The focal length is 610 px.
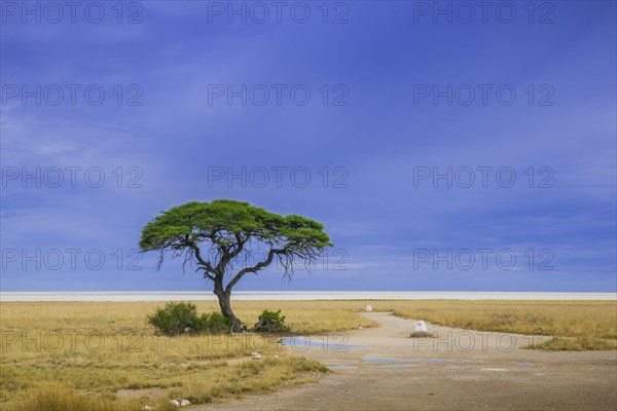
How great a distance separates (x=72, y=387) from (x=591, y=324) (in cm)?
3524

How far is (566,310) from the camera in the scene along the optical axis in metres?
67.2

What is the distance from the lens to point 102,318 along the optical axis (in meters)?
52.6

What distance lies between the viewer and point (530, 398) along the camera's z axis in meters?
14.6

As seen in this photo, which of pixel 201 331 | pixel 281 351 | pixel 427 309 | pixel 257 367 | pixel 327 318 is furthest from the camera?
pixel 427 309

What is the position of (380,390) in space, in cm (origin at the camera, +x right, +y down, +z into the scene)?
(186, 476, 1557)

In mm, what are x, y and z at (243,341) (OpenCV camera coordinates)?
(-3067, 6400, 28531)

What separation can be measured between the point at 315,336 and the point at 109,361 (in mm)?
16675

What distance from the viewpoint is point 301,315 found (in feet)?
187

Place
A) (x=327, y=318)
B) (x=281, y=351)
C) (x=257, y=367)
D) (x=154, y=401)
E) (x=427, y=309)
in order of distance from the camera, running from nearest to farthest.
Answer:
(x=154, y=401), (x=257, y=367), (x=281, y=351), (x=327, y=318), (x=427, y=309)

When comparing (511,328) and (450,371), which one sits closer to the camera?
(450,371)

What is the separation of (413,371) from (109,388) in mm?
9366

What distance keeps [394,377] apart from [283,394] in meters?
4.24

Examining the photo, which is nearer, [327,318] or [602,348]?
[602,348]

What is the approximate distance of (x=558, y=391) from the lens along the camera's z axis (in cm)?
1557

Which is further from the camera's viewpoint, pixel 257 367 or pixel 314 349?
pixel 314 349

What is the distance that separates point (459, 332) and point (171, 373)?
78.4ft

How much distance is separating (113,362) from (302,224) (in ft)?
64.4

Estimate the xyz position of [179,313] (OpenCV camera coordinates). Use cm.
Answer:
(-716, 602, 3372)

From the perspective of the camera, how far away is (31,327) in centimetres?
4072

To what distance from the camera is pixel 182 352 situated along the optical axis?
2330 cm

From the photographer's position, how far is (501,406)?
13.6 metres

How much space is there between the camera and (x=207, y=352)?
77.2 ft
